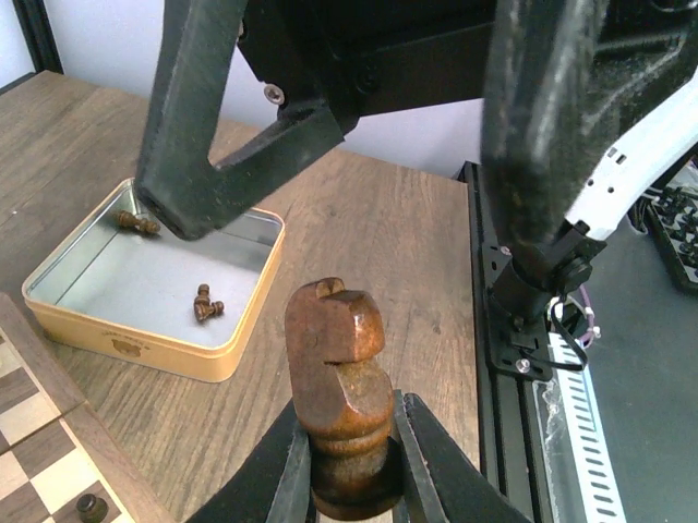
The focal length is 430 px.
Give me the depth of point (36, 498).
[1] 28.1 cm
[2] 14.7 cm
[1]
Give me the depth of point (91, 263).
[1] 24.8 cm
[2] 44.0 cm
[2]
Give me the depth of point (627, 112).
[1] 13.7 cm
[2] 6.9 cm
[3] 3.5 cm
[2]
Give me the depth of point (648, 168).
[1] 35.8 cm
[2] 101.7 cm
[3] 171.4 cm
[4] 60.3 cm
[1]
